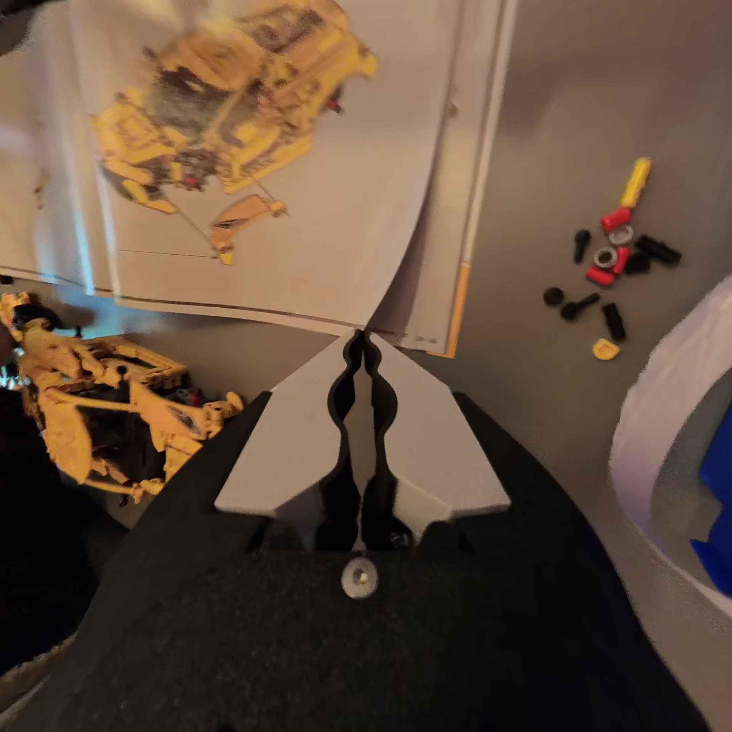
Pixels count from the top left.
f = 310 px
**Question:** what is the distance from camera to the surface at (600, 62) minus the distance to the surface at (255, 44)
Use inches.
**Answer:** -1.9 inches

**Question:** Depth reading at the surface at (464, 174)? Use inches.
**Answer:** 5.8 inches

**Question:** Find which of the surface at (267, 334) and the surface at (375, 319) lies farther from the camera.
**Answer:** the surface at (267, 334)

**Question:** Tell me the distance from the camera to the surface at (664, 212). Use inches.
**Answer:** 4.8 inches

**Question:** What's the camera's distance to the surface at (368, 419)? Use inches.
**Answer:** 8.0 inches

